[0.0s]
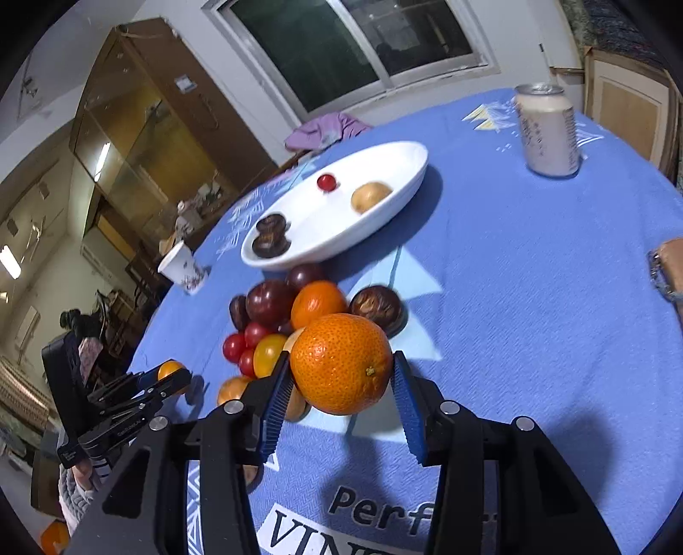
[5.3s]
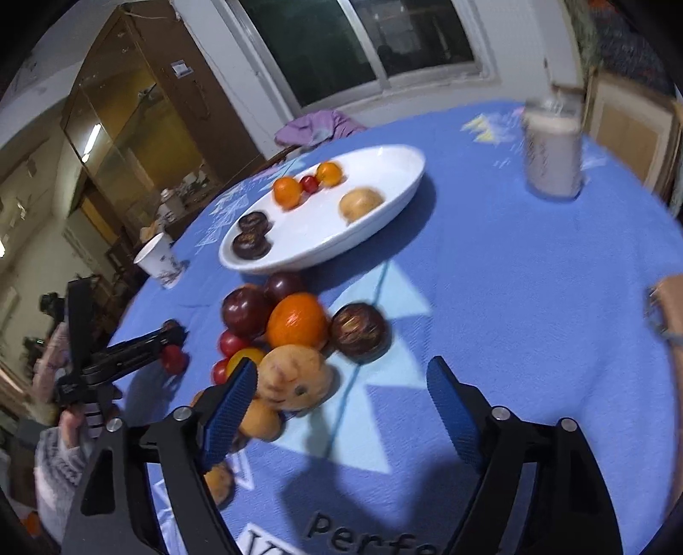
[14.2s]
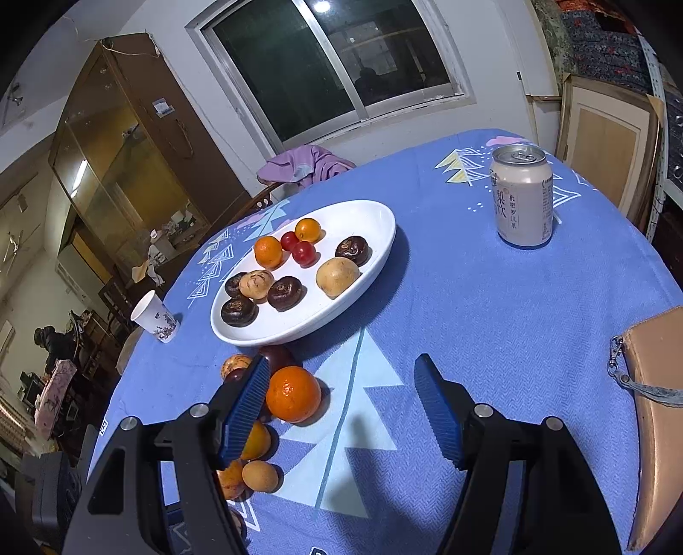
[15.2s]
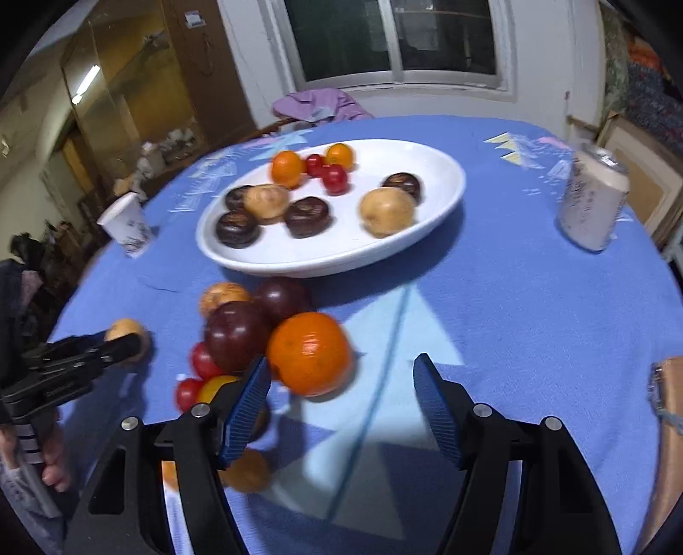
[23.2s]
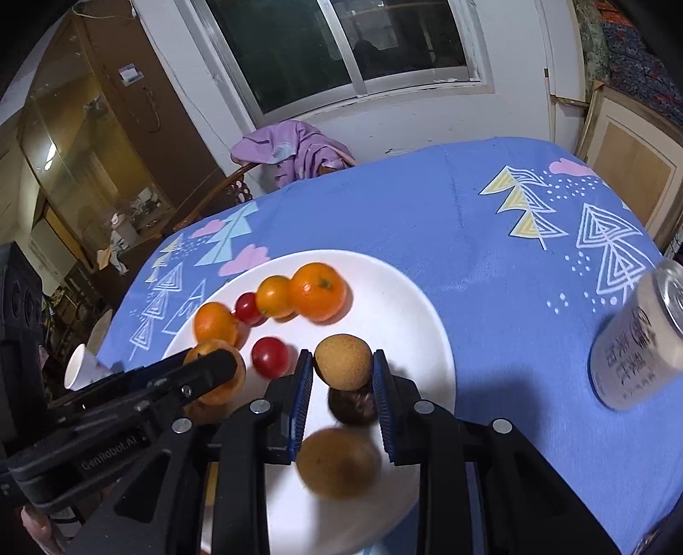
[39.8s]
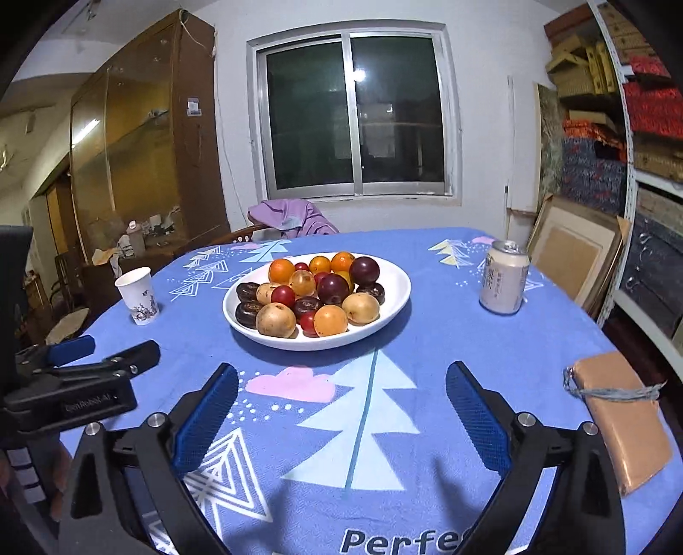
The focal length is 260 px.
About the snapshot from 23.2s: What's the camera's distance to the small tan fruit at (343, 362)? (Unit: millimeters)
110 mm
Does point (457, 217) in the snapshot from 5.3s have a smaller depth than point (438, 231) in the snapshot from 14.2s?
yep
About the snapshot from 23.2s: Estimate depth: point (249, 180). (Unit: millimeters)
1232 mm
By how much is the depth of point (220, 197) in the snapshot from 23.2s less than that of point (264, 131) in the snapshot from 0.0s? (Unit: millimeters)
274 mm
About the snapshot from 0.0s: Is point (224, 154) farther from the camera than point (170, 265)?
yep
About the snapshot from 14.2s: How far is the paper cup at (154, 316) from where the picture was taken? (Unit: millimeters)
374 mm
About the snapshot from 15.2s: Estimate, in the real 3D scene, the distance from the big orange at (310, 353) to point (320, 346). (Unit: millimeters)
6 mm
